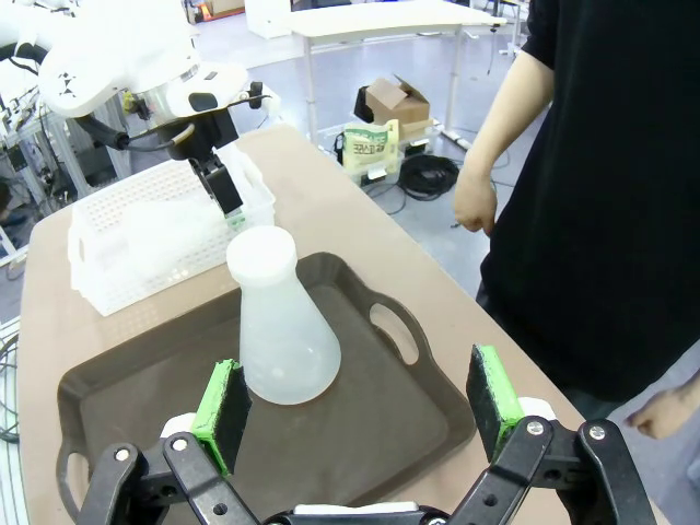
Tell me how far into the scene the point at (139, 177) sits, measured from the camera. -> Somewhere near 55.5 cm.
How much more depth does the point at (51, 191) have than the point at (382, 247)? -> It's 130.6 cm farther away.
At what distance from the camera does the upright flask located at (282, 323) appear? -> The depth is 31.1 cm.
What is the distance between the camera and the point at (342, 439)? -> Approximately 34.9 cm.
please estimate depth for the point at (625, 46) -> Looks like 24.1 cm.
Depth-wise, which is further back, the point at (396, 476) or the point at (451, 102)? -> The point at (451, 102) sits farther back.
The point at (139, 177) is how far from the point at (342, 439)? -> Somewhere around 49.1 cm.
